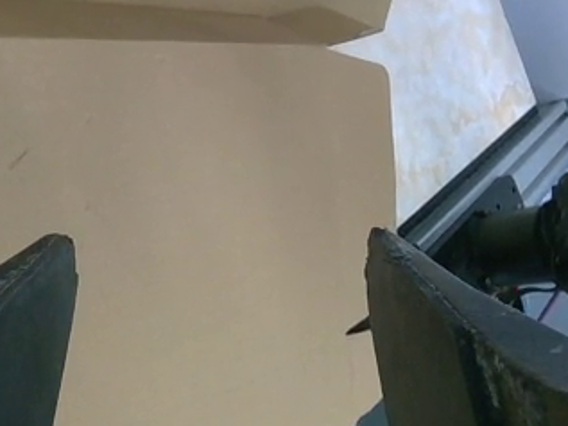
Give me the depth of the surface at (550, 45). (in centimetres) 81.5 centimetres
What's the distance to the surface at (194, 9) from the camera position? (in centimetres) 41.0 centimetres
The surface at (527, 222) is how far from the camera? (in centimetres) 56.9 centimetres
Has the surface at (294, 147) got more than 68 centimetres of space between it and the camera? no
